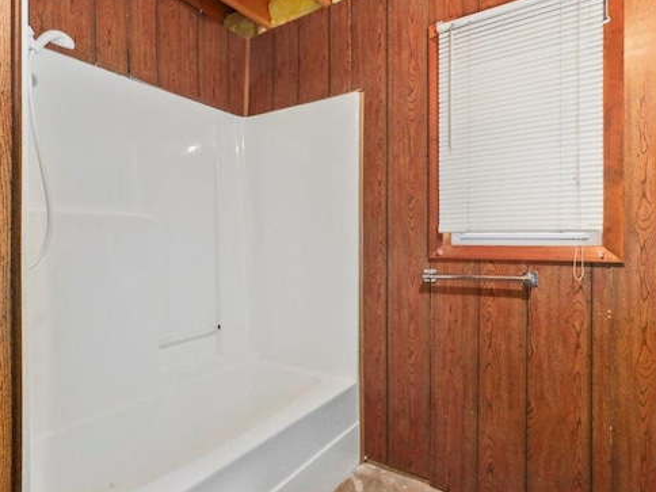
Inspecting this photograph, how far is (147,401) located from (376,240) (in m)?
1.29

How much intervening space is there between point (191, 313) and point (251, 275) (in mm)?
458

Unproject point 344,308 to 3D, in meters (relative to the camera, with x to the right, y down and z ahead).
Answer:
(0.08, 0.32, 2.20)

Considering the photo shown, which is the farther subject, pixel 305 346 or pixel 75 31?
pixel 305 346

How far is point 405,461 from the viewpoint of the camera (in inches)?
80.3

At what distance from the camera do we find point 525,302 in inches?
69.3

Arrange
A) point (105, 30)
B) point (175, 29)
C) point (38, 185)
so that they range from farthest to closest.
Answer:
point (175, 29), point (105, 30), point (38, 185)

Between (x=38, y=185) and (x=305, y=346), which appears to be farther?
(x=305, y=346)

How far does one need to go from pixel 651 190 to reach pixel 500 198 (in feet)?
1.55

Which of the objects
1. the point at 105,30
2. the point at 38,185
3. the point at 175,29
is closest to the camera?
the point at 38,185

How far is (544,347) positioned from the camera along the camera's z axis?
5.68 feet

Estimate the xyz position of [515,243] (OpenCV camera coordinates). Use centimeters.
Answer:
(74, -1, 179)

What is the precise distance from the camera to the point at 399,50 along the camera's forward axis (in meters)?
2.03

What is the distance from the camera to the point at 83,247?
1699 millimetres

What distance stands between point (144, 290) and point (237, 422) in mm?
767

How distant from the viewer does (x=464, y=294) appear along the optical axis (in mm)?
1887

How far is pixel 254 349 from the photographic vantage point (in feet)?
8.16

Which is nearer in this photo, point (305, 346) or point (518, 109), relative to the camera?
point (518, 109)

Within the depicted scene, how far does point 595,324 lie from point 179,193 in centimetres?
186

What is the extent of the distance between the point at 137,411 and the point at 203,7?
84.8 inches

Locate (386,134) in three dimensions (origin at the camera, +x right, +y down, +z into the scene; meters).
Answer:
(0.27, -0.52, 2.08)

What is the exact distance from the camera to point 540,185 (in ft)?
5.64

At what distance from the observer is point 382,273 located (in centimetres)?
210
